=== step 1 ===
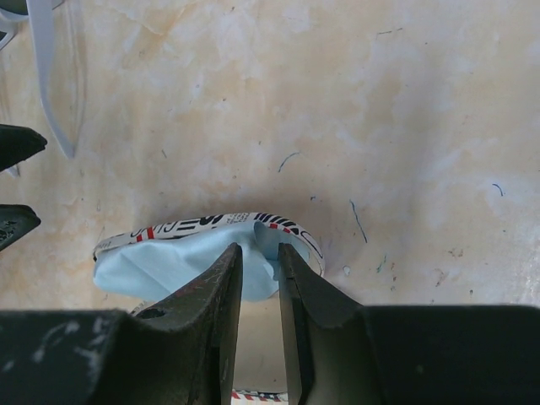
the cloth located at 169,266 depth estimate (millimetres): 184
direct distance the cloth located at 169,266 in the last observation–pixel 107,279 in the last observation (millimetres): 55
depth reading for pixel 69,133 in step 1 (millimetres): 307
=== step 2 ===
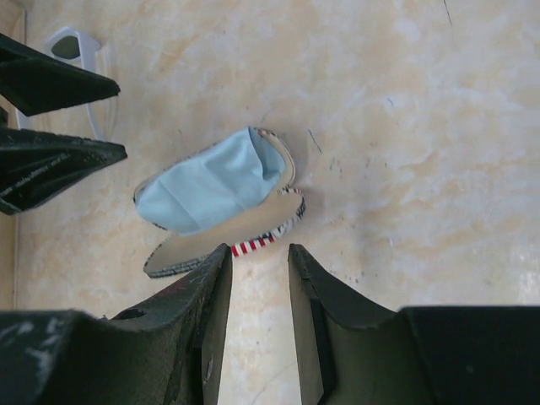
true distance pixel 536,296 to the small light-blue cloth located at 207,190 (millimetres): 244
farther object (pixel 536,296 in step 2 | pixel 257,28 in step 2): pixel 257,28 in step 2
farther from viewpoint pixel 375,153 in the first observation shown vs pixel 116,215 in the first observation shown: pixel 116,215 in the first observation shown
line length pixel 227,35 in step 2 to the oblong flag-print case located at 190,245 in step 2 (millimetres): 213
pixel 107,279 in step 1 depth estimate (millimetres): 209
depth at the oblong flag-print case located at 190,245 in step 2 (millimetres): 298
